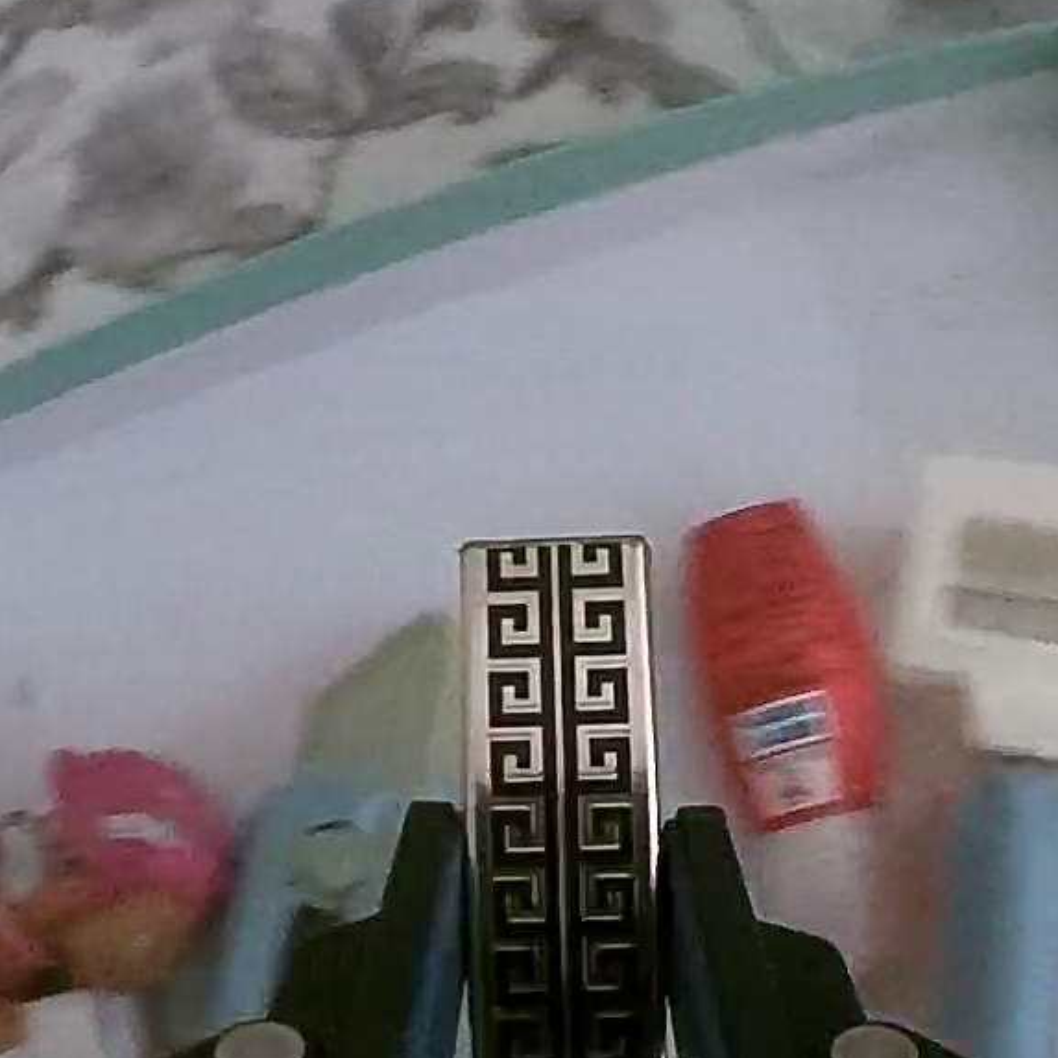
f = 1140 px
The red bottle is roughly 2.8 cm across.
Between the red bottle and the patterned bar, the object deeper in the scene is the red bottle.
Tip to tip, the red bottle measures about 5.1 cm.
